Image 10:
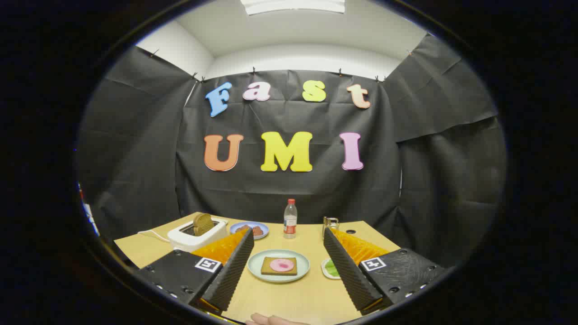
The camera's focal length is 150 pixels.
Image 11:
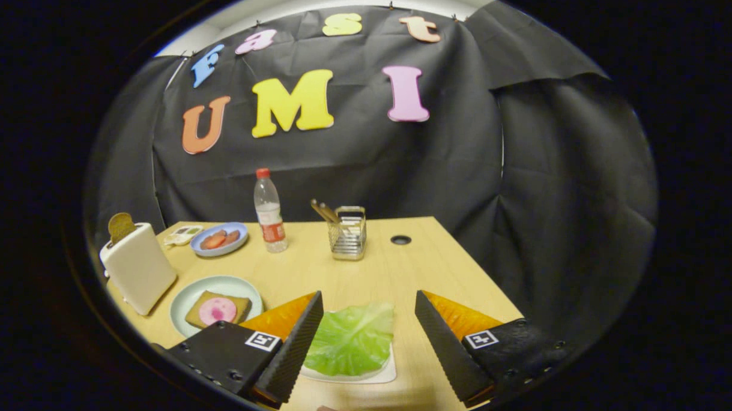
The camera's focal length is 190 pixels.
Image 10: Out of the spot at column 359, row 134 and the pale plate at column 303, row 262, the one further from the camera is the spot at column 359, row 134.
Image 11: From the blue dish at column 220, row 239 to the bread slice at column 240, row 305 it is 13.3 inches.
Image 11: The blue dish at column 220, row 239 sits 17.2 inches from the camera.
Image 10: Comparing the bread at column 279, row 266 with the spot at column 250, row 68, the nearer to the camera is the bread at column 279, row 266.
